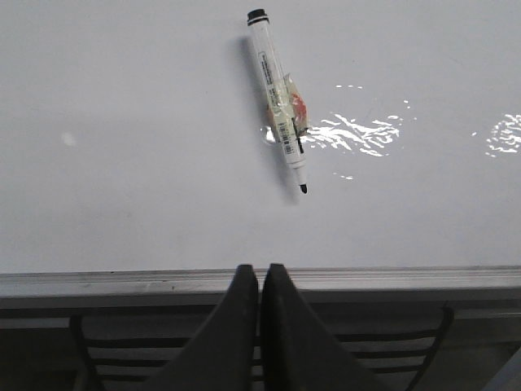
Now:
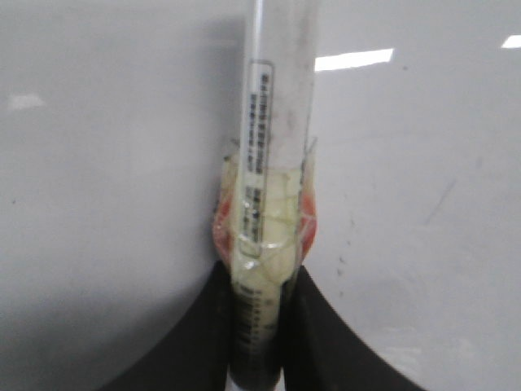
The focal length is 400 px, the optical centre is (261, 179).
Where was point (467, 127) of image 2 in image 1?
[379, 86]
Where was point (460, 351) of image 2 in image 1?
[375, 189]
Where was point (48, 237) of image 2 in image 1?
[214, 106]
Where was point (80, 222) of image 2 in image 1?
[227, 102]
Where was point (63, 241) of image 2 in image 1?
[219, 109]
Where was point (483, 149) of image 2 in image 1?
[385, 96]
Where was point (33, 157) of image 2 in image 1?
[217, 74]
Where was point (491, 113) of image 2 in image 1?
[388, 81]
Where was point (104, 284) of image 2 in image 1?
[230, 130]
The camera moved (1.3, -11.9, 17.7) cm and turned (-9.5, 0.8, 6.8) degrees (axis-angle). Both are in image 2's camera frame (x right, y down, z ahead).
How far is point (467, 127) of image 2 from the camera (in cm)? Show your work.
In image 1: (379, 86)
Lens distortion: small
With the camera's turn undone = (379, 86) rotated by (9.5, -0.8, -6.8) degrees = (363, -1)
Shift in y = -1 - 127 = -128 px
Pixels from centre = -1 - 179 = -180 px
Depth = (focal length * move down - pixels from centre * move ahead) / shift = (400 * (-11.9) - (-180) * 17.7) / (-128) = (-4760 - (-3186)) / (-128) = -1574 / (-128) = 12.3 cm
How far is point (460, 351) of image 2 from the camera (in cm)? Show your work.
In image 1: (375, 189)
Lens distortion: small
With the camera's turn undone = (375, 189) rotated by (9.5, -0.8, -6.8) degrees = (367, 109)
Shift in y = 109 - 351 = -242 px
Pixels from centre = 109 - 179 = -70 px
Depth = (focal length * move down - pixels from centre * move ahead) / shift = (400 * (-11.9) - (-70) * 17.7) / (-242) = (-4760 - (-1239)) / (-242) = -3521 / (-242) = 14.5 cm
